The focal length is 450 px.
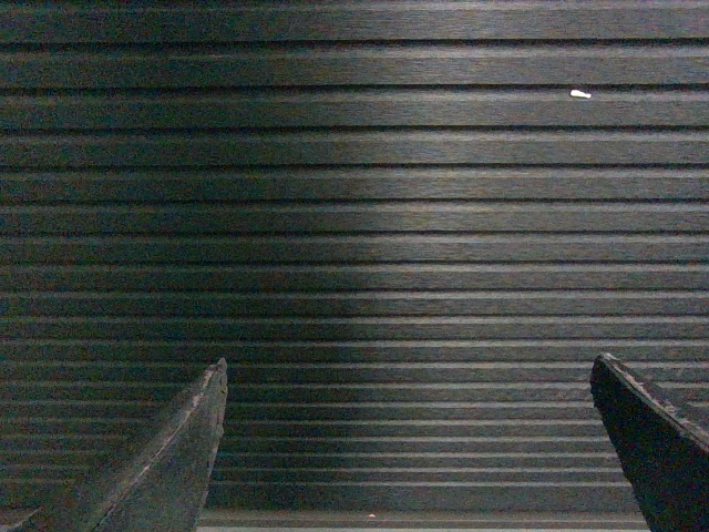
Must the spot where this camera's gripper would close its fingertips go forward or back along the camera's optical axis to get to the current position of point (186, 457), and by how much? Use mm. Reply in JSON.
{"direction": "back", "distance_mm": 21}

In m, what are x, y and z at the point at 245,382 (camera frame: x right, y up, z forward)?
(-0.093, -0.086, 0.352)

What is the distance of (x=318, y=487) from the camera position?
406mm

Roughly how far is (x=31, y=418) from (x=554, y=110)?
1.518ft

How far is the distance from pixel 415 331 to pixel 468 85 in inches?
6.54

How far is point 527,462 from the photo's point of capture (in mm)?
397

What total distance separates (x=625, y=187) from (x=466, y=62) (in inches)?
4.93

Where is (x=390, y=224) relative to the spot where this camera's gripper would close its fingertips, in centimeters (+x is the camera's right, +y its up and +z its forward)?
(0.8, 5.4, 17.9)

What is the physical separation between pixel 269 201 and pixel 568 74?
0.602ft

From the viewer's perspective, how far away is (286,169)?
264 mm

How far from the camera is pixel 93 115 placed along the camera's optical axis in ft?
0.817

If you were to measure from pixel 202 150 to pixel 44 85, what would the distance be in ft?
0.291

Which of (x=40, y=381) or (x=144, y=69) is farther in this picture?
(x=40, y=381)

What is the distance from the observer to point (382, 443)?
38.9 centimetres

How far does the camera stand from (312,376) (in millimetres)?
346

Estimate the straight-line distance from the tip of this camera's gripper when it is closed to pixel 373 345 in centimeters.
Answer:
22.9

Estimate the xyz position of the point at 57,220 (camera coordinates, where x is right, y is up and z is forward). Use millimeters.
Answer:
(-195, 35, 282)

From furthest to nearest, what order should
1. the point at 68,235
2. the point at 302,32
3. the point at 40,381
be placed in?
1. the point at 40,381
2. the point at 68,235
3. the point at 302,32

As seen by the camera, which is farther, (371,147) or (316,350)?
(316,350)

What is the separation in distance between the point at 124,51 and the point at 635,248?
32.6cm

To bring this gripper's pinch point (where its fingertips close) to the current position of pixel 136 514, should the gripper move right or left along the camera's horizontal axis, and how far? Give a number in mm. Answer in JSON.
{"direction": "left", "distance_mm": 43}

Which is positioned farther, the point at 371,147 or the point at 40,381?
the point at 40,381

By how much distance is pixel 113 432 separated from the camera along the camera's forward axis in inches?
15.10

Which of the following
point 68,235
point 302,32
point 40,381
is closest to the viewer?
point 302,32

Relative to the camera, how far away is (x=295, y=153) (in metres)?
0.258

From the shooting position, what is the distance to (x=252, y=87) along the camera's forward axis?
24.2 centimetres

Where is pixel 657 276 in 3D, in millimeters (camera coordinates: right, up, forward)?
(200, -1, 301)
